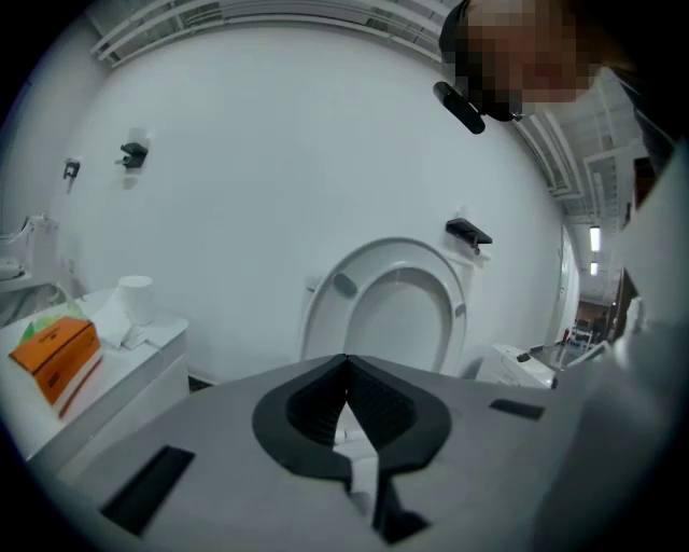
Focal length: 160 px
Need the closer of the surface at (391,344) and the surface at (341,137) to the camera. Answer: The surface at (391,344) sits closer.
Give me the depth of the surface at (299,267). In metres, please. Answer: 0.59 m.
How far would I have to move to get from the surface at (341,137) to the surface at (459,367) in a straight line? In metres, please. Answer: I'd say 1.38 m.
